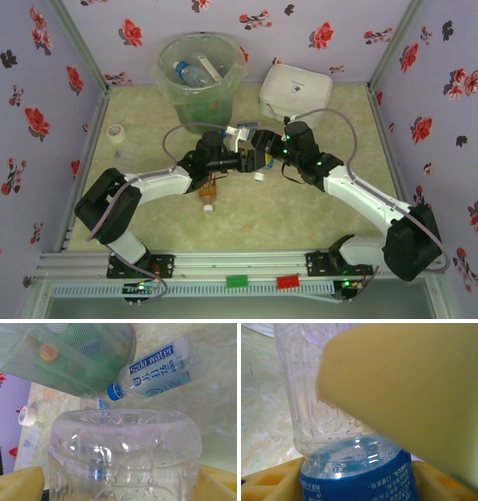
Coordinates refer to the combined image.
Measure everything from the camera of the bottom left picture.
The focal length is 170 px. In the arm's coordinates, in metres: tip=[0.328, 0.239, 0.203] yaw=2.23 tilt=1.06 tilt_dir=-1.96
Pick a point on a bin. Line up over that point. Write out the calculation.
Bin: pixel (69, 348)
Where the gripper would land: (210, 477)
Gap right in the image ≈ -0.118 m
Gap up in the image ≈ 0.187 m
Image right, in the arm's axes = (cos(yaw), sin(yaw)) = (cos(2.23), sin(2.23)) = (-0.612, 0.790)
Image up, in the arm's axes = (-sin(yaw), cos(yaw)) = (-0.790, -0.612)
Move = gap right × image right + gap up × image up = -0.118 × (-0.612, 0.790) + 0.187 × (-0.790, -0.612) = (-0.076, -0.208) m
Goal = tip + move = (0.328, 0.239) + (-0.076, -0.208) = (0.252, 0.031) m
Distance to move = √((-0.076)² + (-0.208)²) = 0.221 m
Lined up to begin with (within 0.02 m)? 0.221 ≥ 0.02, so no
